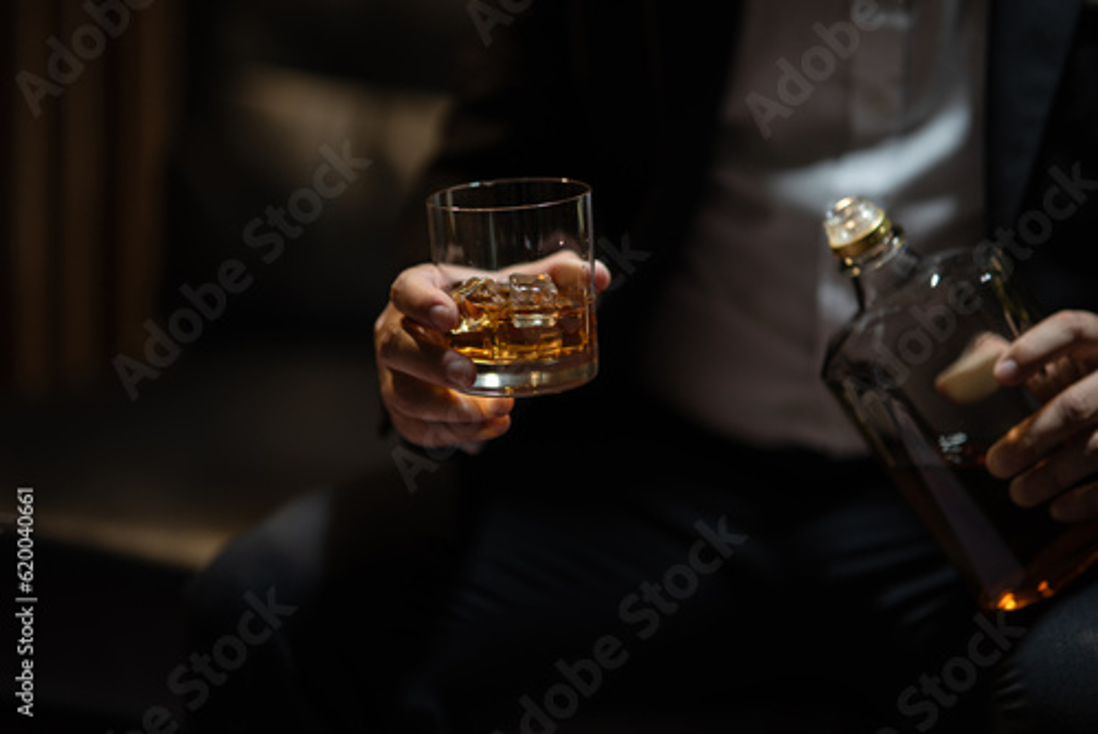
At full length, the glass rim measures close to 0.080 m.
The whiskey glass is roughly 0.070 m across.
Measured end to end, the whiskey glass is approximately 0.105 m.
The image puts the glass base at a depth of 0.963 m.
